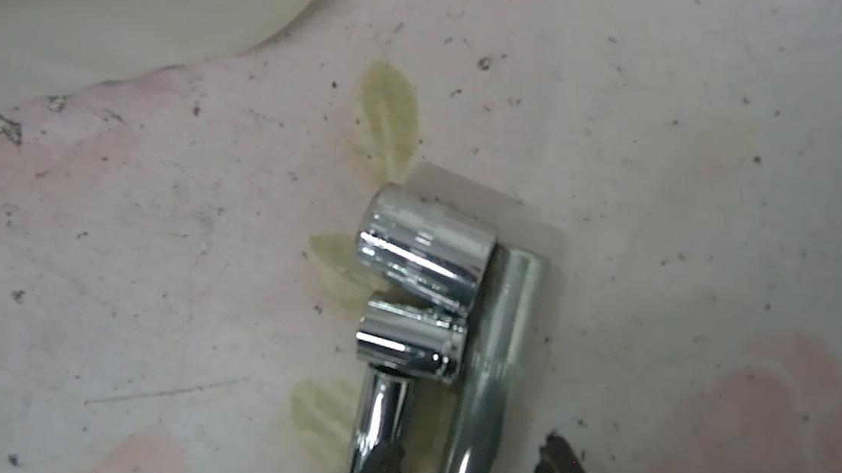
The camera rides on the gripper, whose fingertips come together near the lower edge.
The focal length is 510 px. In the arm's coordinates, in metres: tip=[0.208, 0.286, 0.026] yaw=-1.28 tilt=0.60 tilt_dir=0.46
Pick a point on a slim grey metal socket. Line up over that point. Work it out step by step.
Slim grey metal socket: pixel (503, 327)
Spot straight below the gripper: (470, 455)
Gap right in the picture ≈ 0.007 m
Gap up in the picture ≈ 0.023 m
Picture right, in the arm's axes = (cos(yaw), sin(yaw)) = (cos(-1.28), sin(-1.28)) = (0.287, -0.958)
Picture up, in the arm's axes = (-sin(yaw), cos(yaw)) = (0.958, 0.287)
Move = gap right · picture right + gap up · picture up = 0.007 · (0.287, -0.958) + 0.023 · (0.958, 0.287) = (0.024, 0.000) m
Goal = tip + move = (0.208, 0.286) + (0.024, 0.000) = (0.232, 0.286) m
Distance to move = √(0.024² + 0.000²) = 0.024 m
Lined up before the move (within 0.02 m)? 0.024 ≥ 0.02, so no
